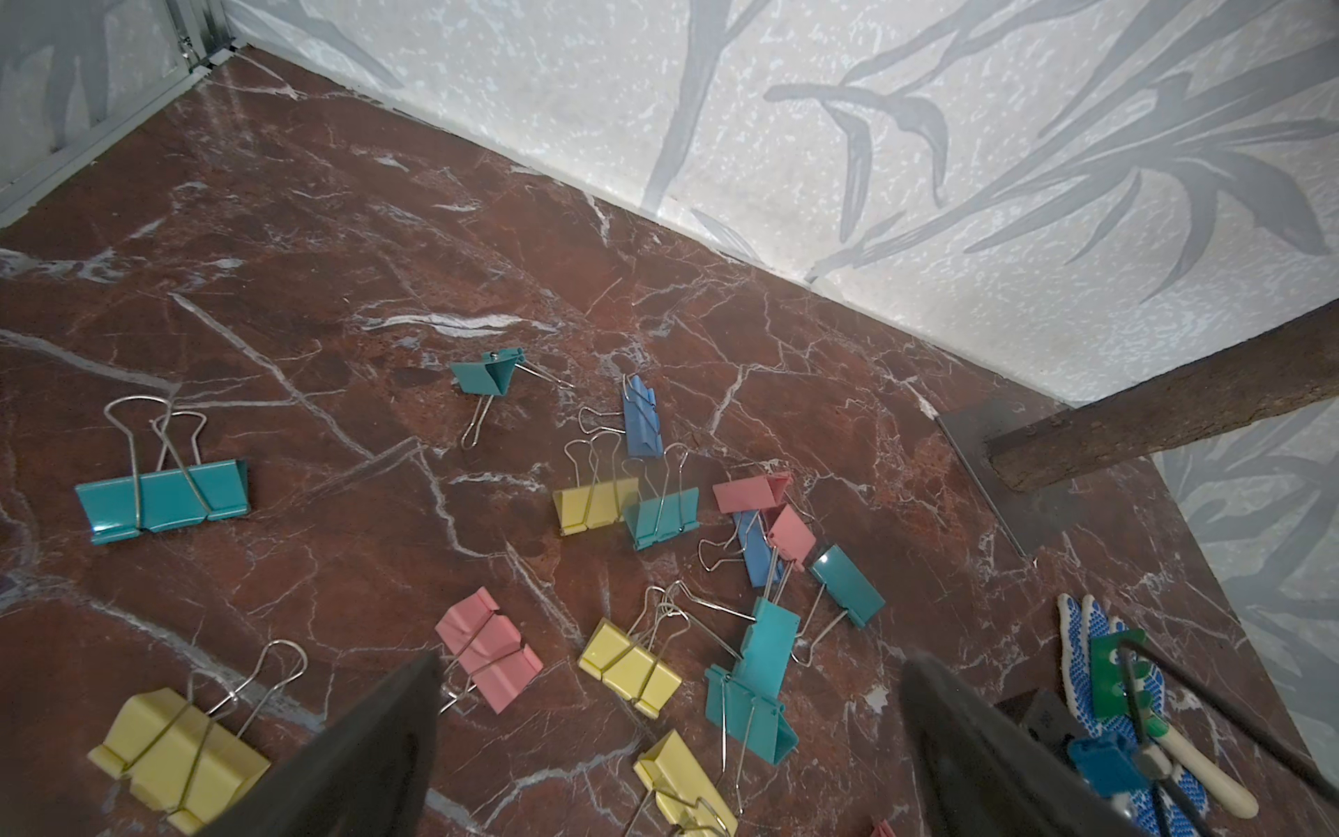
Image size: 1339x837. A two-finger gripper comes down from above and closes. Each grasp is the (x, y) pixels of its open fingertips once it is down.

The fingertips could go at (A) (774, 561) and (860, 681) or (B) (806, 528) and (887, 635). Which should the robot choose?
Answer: B

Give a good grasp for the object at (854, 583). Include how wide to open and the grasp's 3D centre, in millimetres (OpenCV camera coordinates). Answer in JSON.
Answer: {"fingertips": [[814, 547], [875, 619]], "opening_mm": 63, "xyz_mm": [130, 115, 344]}

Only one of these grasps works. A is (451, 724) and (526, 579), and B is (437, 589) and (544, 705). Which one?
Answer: B

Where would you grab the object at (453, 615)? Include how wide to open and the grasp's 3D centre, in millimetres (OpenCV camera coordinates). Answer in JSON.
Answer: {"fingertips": [[452, 589], [521, 717]], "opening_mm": 69, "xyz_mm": [-91, 111, 237]}

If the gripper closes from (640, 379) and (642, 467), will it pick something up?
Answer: Yes

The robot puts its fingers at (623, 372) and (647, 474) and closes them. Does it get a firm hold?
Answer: Yes

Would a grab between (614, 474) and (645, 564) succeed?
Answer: Yes

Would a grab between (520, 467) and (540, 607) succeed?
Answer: No

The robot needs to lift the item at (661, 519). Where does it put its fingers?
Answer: [[621, 470], [640, 569]]

